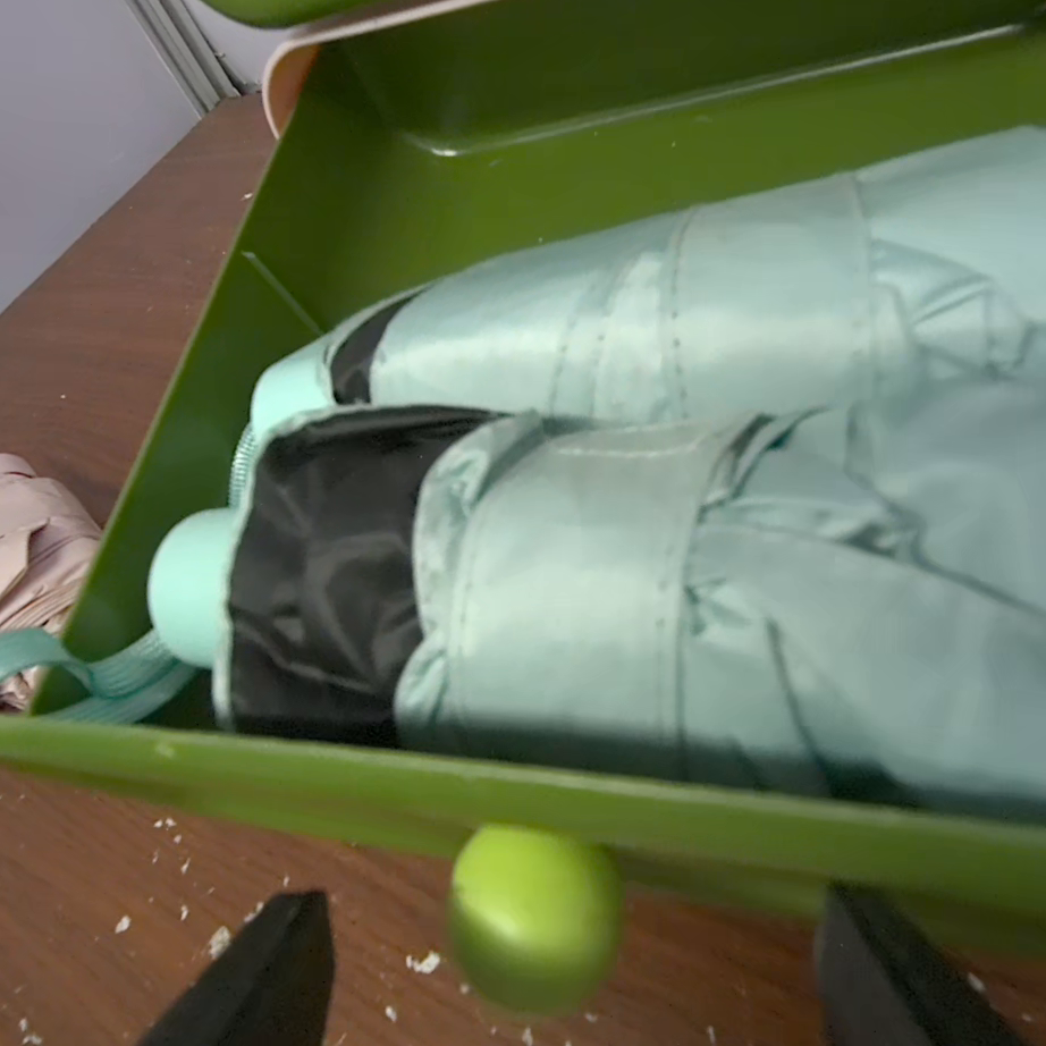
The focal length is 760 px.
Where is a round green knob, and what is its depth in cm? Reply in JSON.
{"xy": [534, 893], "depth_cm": 9.9}
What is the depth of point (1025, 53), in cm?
15.3
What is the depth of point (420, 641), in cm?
11.4
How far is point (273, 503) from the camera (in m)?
0.128
